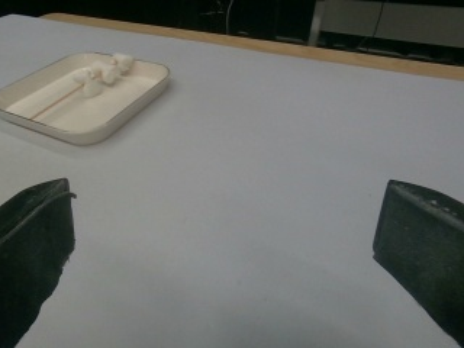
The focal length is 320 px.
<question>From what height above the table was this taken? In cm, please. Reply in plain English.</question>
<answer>The camera is at 16.5 cm.</answer>
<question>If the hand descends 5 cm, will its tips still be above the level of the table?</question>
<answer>yes</answer>
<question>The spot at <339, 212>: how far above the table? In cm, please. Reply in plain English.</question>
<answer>Its height is 0.0 cm.</answer>
